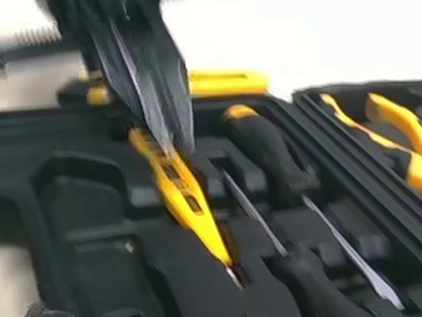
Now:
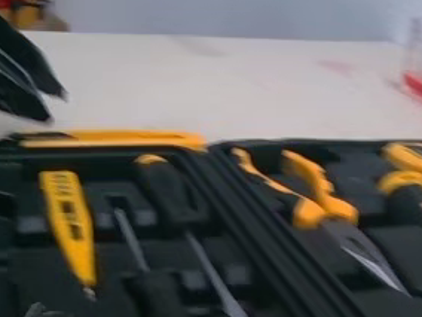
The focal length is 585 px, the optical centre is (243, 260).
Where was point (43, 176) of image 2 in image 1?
[132, 136]
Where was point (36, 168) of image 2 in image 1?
[124, 128]
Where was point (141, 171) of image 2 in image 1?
[235, 127]
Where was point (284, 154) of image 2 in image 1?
[371, 99]
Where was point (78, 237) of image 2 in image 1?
[196, 208]
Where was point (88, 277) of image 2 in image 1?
[223, 256]
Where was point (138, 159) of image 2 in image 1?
[229, 112]
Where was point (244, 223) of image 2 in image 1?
[364, 187]
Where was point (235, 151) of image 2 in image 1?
[324, 98]
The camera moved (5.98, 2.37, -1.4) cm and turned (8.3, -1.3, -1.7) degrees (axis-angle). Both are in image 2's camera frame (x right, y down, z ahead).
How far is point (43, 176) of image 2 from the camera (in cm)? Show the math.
In image 1: (132, 136)
Lens distortion: small
Without the rotation = (132, 136) rotated by (-8.3, 1.3, 1.7) degrees = (150, 220)
Parallax in x = 150 - 43 = 107 px
Pixels from centre = 150 - 243 = -93 px
Depth = (focal length × move right - pixels from centre × move ahead) / parallax = (585 × 5.98 - (-93) × (-1.4)) / 107 = (3498.3 - 130.2) / 107 = 3368.1 / 107 = 31.5 cm
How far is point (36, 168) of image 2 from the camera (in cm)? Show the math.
In image 1: (124, 128)
Lens distortion: small
Without the rotation = (124, 128) rotated by (-8.3, 1.3, 1.7) degrees = (143, 212)
Parallax in x = 143 - 36 = 107 px
Pixels from centre = 143 - 243 = -100 px
Depth = (focal length × move right - pixels from centre × move ahead) / parallax = (585 × 5.98 - (-100) × (-1.4)) / 107 = (3498.3 - 140) / 107 = 3358.3 / 107 = 31.4 cm
